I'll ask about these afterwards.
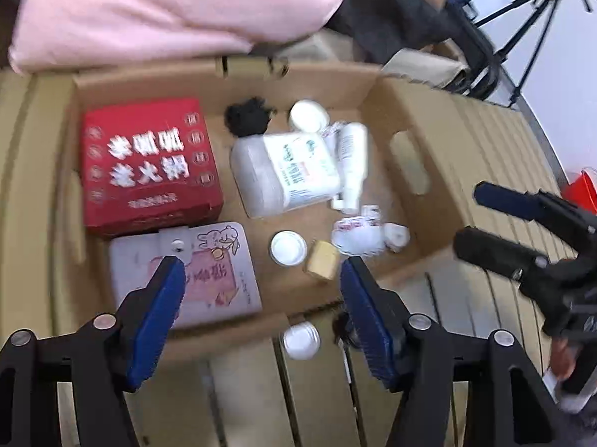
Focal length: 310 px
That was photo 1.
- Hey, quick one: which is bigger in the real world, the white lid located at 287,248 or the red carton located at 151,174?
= red carton
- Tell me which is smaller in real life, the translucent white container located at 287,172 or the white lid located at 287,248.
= white lid
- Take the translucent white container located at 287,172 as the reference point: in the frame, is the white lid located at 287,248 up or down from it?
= down
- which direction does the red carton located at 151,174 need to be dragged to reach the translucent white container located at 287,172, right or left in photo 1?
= right
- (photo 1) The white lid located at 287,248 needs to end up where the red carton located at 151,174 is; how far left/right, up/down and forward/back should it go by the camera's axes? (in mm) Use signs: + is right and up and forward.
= (-104, 60, -25)
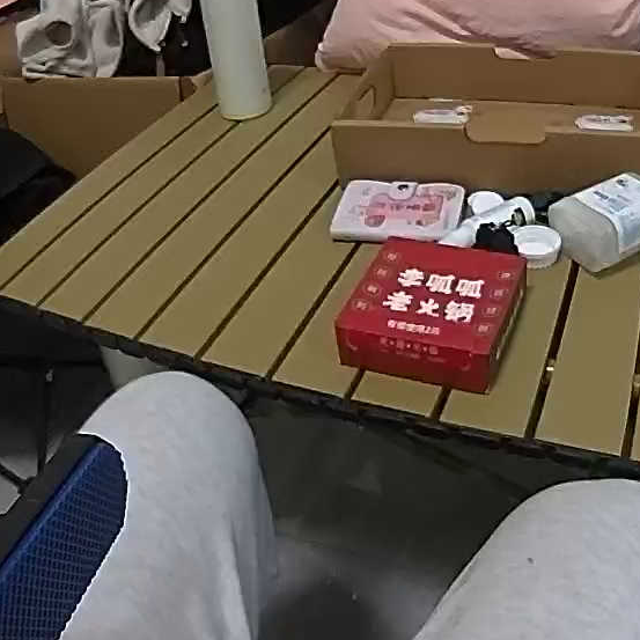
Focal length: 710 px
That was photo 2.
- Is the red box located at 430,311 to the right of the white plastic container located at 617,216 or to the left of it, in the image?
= left
